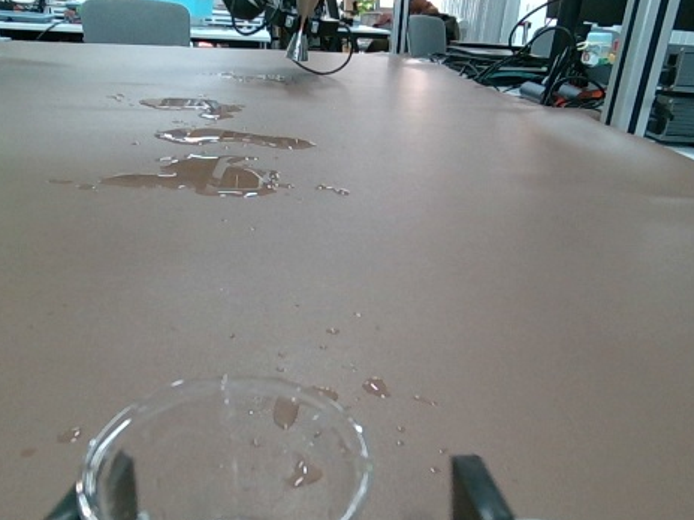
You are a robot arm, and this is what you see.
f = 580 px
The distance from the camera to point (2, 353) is 22.7 cm.
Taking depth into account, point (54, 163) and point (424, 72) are 102.3 cm apart.
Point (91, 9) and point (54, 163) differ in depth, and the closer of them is point (54, 163).
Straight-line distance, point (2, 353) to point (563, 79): 100.7 cm.
